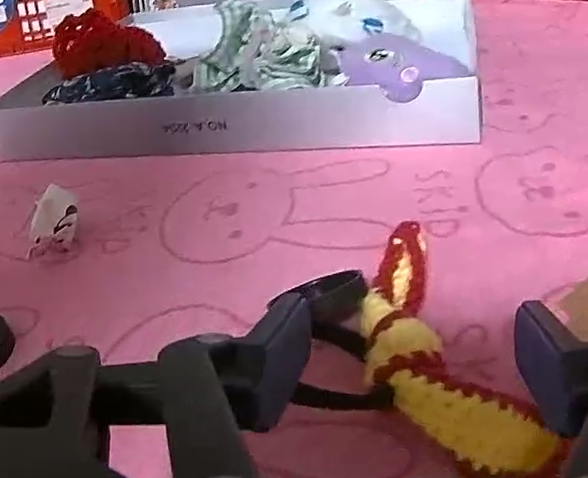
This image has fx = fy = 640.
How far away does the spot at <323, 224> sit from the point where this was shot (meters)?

About 0.266 meters from the camera.

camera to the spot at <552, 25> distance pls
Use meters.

About 0.454 meters.

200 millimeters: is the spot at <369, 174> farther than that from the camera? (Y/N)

Y

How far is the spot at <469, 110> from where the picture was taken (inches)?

The depth is 11.6 inches.

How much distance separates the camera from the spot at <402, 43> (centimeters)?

34.6 centimeters.

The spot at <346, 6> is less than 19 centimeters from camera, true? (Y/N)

N

